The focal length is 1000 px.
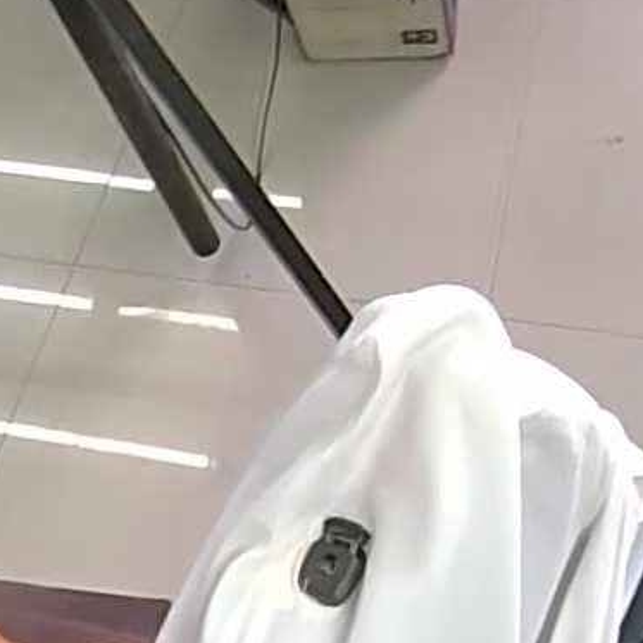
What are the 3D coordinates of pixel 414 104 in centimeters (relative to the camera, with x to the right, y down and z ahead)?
(14.9, -34.8, 156.5)

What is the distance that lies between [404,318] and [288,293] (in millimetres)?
878

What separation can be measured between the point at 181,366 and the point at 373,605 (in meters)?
0.888

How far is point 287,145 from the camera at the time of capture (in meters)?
1.652

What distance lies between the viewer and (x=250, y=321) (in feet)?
4.559

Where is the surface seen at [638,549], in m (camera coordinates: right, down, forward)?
(0.225, 0.160, 0.702)

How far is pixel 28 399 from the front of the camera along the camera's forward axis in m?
1.419

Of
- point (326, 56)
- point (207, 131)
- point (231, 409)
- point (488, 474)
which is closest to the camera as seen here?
point (488, 474)

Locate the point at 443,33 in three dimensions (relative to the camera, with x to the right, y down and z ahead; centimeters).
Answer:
(18.9, -44.6, 150.3)

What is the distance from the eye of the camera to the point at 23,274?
151.4cm

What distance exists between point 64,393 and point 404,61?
0.708 meters

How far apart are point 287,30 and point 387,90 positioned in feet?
0.598

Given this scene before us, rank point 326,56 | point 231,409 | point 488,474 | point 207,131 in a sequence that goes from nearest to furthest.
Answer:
point 488,474 → point 207,131 → point 231,409 → point 326,56

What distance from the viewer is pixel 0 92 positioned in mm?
1560

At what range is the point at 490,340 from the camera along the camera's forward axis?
0.502 metres

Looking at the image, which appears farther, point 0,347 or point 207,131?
point 0,347

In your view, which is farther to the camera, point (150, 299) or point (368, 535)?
point (150, 299)

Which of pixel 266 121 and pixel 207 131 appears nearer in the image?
pixel 207 131

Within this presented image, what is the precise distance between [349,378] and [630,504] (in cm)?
26.1

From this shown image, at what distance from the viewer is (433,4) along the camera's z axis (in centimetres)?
144.8

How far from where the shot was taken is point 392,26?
1.498 metres

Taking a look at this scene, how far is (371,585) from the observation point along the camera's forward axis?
0.515m

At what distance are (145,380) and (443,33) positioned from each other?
68.0cm
